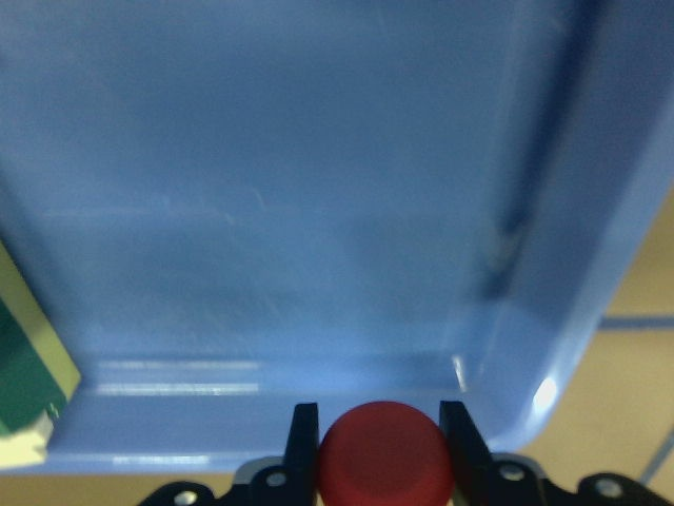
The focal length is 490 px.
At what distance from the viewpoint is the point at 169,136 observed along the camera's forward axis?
6.11 inches

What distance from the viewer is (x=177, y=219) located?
0.567 ft

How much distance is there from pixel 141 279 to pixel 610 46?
0.578 feet

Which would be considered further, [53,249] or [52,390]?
[52,390]

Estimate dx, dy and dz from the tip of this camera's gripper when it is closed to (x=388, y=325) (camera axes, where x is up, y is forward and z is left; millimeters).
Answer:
(28, 46, -8)

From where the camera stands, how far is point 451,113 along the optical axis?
15.5cm

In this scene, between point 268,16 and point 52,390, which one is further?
point 52,390

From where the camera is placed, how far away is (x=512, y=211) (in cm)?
17.6

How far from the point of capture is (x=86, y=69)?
0.468 ft

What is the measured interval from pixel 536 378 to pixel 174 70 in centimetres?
17.9

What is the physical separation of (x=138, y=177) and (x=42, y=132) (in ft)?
0.100

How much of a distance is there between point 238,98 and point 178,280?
7.6 centimetres

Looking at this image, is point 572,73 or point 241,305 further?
point 241,305

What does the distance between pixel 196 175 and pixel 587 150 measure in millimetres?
128

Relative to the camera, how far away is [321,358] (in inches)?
8.52

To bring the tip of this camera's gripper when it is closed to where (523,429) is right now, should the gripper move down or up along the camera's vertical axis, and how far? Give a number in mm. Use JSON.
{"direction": "down", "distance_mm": 21}

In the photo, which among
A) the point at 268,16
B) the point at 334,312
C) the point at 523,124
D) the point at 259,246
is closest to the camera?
the point at 268,16

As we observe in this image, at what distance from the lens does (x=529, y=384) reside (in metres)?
0.208

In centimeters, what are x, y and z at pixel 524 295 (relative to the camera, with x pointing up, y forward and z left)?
(-1.6, 19.4, -7.4)

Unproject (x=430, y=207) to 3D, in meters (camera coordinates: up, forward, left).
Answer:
(0.017, 0.174, -0.032)

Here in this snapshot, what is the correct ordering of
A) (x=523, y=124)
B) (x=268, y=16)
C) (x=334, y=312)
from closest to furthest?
(x=268, y=16) → (x=523, y=124) → (x=334, y=312)

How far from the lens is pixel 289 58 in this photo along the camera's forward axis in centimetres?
14.3

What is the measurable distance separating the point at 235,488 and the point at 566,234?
136 mm

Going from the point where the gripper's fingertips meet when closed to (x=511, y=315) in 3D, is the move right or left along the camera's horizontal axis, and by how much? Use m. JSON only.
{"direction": "right", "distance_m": 0.059}

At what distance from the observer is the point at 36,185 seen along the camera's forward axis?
16.2cm

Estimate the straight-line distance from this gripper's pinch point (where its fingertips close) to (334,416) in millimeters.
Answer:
71

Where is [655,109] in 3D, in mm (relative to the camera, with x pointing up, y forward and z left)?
(42, 139, -90)
